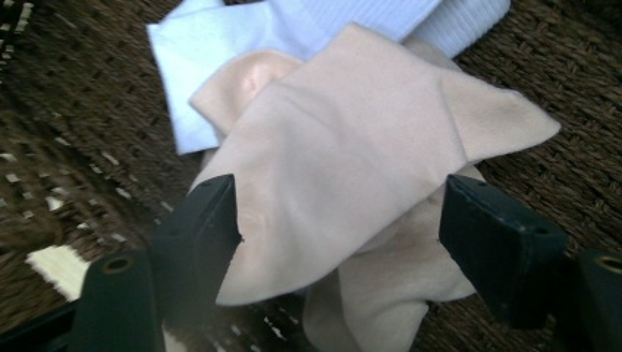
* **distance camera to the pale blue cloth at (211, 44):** 18 cm
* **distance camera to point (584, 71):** 16 cm
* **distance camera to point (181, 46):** 18 cm
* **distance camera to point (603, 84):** 16 cm
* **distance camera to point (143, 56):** 20 cm
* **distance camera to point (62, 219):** 14 cm
